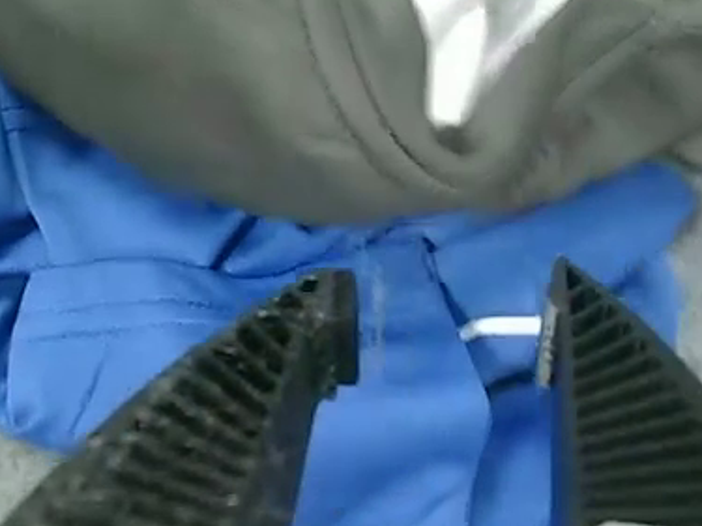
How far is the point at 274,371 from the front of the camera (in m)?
0.114

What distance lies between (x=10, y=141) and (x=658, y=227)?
0.181 meters

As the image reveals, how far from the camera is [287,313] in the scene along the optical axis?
124mm

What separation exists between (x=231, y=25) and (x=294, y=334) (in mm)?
73

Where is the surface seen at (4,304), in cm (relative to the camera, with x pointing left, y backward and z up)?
(9.3, -23.8, -1.1)

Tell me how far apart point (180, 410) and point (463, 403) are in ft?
0.438

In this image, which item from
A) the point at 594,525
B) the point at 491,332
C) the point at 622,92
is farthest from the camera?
the point at 491,332

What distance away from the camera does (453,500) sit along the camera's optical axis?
0.780ft

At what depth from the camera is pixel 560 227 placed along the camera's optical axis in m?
0.242

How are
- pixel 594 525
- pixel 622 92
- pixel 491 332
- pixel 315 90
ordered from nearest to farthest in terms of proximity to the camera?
pixel 594 525
pixel 315 90
pixel 622 92
pixel 491 332

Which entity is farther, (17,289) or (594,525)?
(17,289)

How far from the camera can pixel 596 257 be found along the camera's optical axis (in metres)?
0.243

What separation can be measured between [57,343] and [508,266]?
0.404 ft

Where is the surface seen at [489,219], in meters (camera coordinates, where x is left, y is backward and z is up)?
(-0.039, -0.241, 0.012)

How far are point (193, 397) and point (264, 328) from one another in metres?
0.017

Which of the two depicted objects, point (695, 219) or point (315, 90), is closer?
point (315, 90)

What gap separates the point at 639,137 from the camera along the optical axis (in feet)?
0.712

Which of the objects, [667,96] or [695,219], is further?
[695,219]

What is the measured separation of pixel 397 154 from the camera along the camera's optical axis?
175mm

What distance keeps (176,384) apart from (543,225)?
0.157 m

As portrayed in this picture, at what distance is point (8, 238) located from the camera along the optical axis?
9.30 inches

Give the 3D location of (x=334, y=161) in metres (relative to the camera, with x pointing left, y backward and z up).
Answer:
(0.004, -0.177, 0.021)

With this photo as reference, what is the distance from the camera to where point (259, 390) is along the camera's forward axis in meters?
0.110
